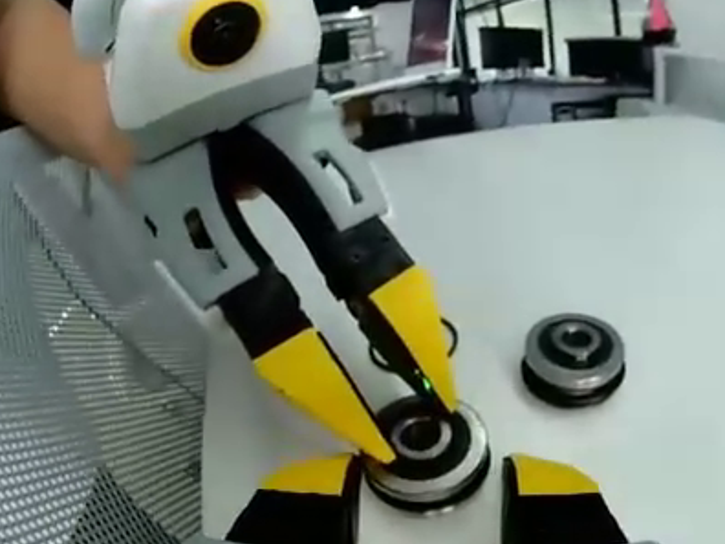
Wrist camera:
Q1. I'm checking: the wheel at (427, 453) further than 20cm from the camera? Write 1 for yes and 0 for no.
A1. 0

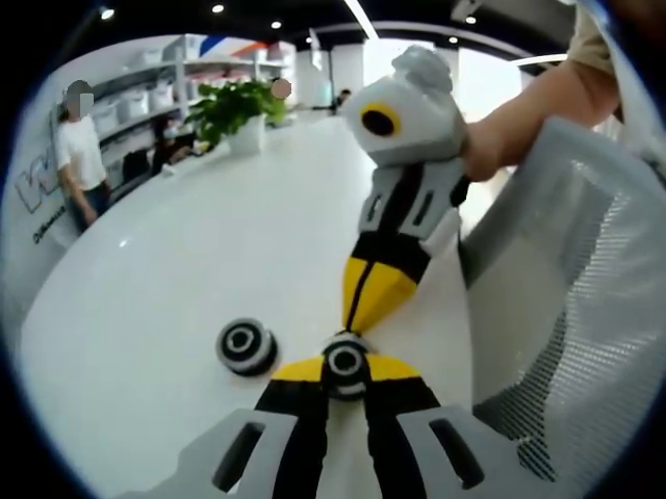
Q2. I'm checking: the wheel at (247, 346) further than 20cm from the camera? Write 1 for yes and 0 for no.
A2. 0

